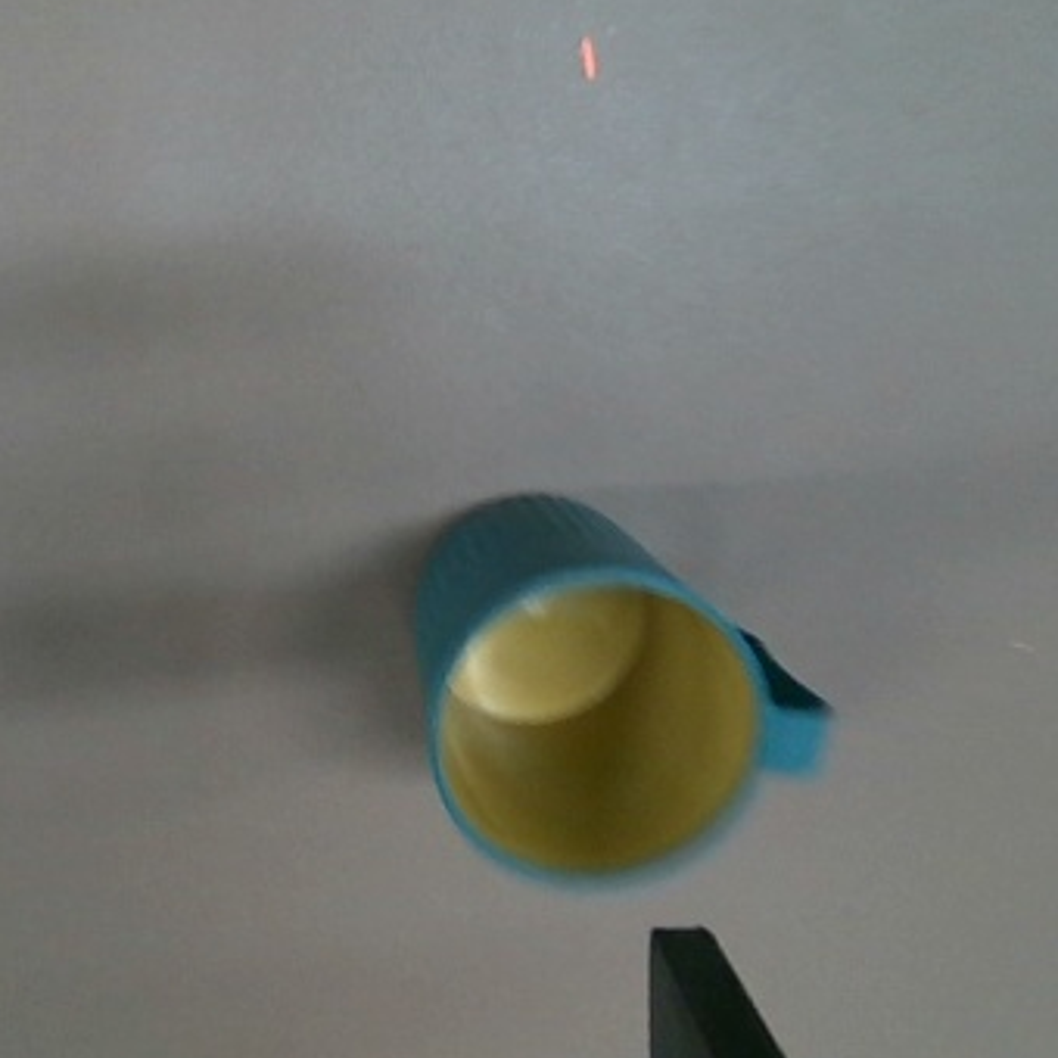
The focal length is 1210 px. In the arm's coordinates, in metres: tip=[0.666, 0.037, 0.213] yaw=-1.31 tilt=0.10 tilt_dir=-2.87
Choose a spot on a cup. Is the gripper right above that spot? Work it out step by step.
Cup: pixel (605, 711)
Going straight down, the gripper lands at: (331, 557)
Error right in the picture: about 0.084 m
Error up in the picture: about -0.046 m
Picture right, in the arm's axes = (cos(yaw), sin(yaw)) = (cos(-1.31), sin(-1.31)) = (0.258, -0.966)
Picture up, in the arm's axes = (-sin(yaw), cos(yaw)) = (0.966, 0.258)
Move = error right * picture right + error up * picture up = 0.084 * (0.258, -0.966) + (-0.046) * (0.966, 0.258) = (-0.023, -0.093) m
New position = tip + move = (0.666, 0.037) + (-0.023, -0.093) = (0.643, -0.056) m
Length of the move = sqrt((-0.023)^2 + (-0.093)^2) = 0.096 m
Lined up (within 0.02 m)? 0.096 >= 0.02, so no
